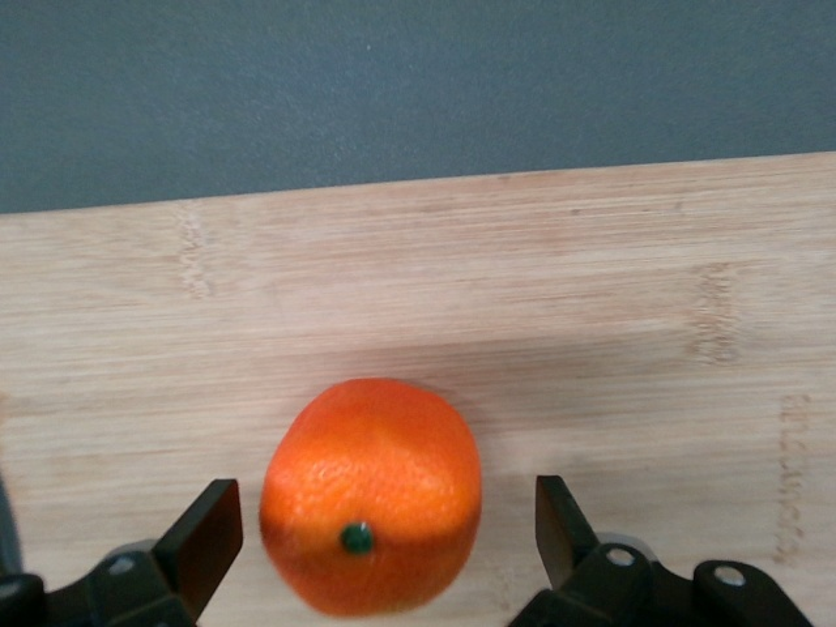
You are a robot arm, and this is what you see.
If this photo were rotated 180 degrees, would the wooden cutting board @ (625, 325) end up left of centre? yes
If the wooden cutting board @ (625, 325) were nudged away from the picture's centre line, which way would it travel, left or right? right
